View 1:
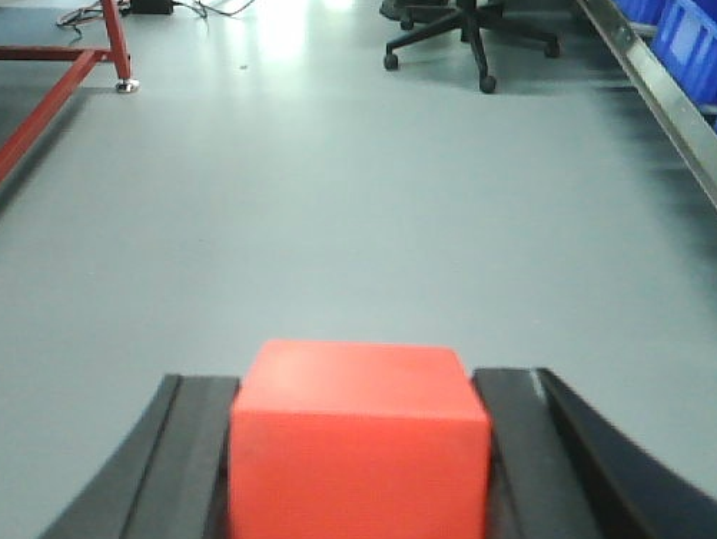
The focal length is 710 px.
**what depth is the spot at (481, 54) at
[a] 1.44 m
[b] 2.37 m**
[b]

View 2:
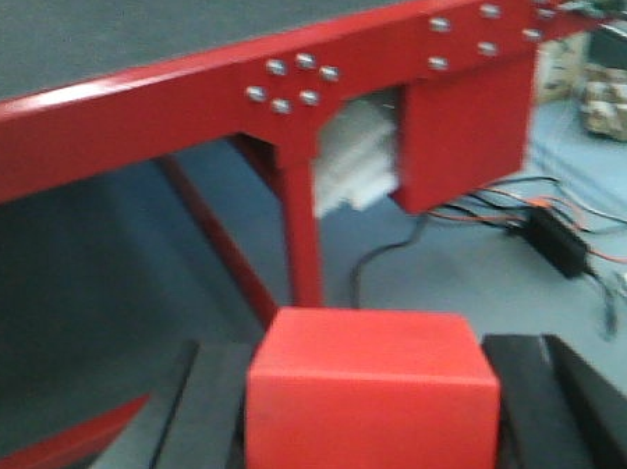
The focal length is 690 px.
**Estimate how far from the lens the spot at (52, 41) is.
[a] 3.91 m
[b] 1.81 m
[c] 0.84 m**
[c]

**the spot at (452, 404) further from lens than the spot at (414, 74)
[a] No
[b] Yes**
[a]

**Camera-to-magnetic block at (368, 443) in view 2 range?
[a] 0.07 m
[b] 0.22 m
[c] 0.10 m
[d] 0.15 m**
[c]

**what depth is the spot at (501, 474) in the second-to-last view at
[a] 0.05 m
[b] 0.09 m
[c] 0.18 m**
[b]

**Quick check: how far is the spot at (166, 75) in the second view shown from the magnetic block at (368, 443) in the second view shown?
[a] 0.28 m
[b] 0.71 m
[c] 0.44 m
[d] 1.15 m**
[b]

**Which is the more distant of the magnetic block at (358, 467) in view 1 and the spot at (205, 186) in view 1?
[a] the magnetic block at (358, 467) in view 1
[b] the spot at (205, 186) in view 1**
[b]

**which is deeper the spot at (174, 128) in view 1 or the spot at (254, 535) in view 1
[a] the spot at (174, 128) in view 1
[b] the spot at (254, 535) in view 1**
[a]

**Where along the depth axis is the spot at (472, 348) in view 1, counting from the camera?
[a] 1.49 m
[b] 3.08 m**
[a]

